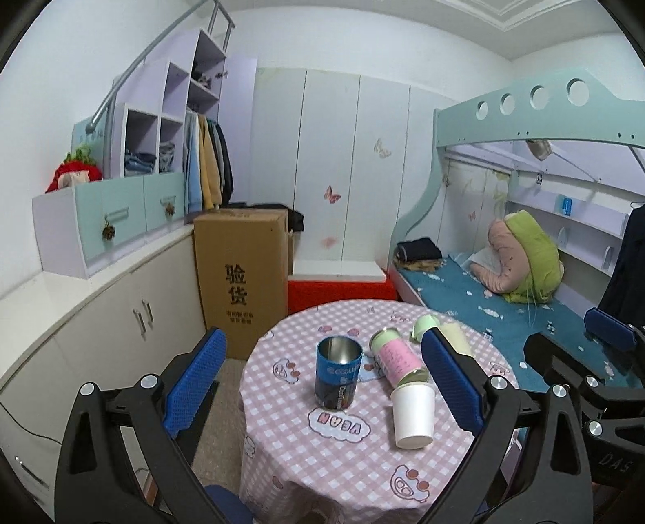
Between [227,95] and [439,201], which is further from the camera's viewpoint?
[439,201]

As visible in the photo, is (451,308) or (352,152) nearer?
(451,308)

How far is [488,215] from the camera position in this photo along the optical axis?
1878 mm

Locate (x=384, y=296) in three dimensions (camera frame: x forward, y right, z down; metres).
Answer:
(1.668, 0.421, 0.236)

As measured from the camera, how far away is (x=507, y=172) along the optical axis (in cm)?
172.7

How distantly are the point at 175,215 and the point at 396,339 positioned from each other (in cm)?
115.5

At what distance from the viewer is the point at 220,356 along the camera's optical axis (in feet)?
0.339

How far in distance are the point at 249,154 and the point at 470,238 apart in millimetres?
1945

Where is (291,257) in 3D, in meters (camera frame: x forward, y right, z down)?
(1.614, -0.198, -0.028)

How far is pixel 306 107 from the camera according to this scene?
1557 millimetres

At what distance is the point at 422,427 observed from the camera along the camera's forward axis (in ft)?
0.868

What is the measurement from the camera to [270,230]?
3.644 feet

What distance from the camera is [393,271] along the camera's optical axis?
6.093 ft

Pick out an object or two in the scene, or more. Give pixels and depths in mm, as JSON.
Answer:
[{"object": "pink can", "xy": [399, 361], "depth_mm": 384}, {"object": "tall cardboard box", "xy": [241, 277], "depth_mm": 1195}, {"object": "blue metal cup", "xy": [338, 372], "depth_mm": 319}, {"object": "pink checked cloth", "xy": [323, 453], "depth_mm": 274}, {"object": "white paper cup", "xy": [413, 416], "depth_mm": 282}, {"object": "red chest", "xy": [340, 291], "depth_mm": 1625}]

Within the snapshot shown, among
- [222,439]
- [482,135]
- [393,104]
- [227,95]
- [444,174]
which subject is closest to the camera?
[222,439]

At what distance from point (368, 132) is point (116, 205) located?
164.6 centimetres

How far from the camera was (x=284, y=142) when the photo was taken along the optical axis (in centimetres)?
163.6

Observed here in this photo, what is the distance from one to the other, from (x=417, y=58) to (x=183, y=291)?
2.335m
